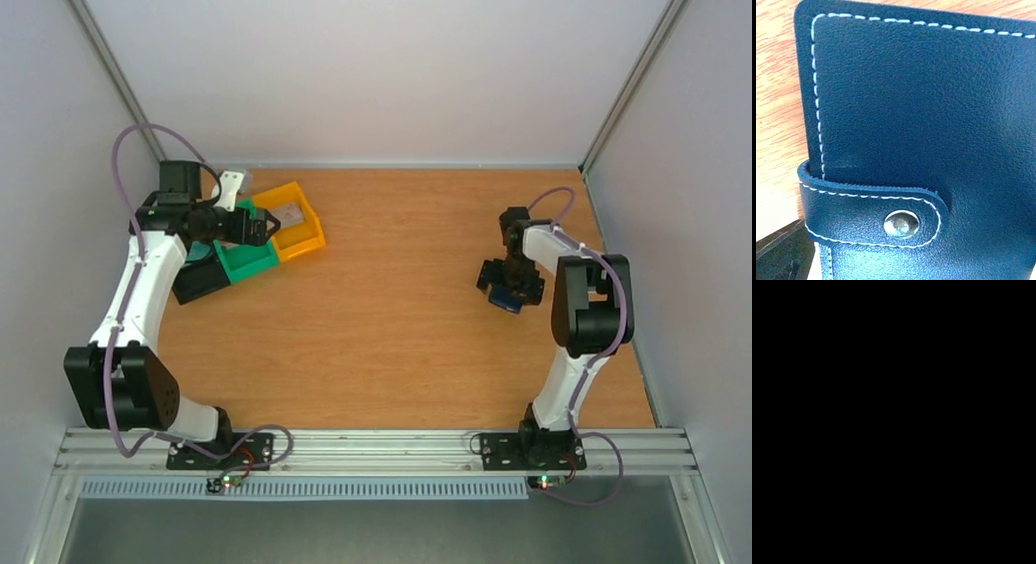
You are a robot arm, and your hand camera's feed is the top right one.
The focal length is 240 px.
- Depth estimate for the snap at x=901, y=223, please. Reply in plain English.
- Depth: 67 millimetres.
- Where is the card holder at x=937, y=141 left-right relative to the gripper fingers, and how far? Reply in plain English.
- About 3 millimetres right, I think.
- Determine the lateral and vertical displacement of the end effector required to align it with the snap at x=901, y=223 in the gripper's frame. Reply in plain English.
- Shift 6 millimetres left and 23 millimetres up.
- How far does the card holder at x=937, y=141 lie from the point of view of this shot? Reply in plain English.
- Its depth is about 63 millimetres.
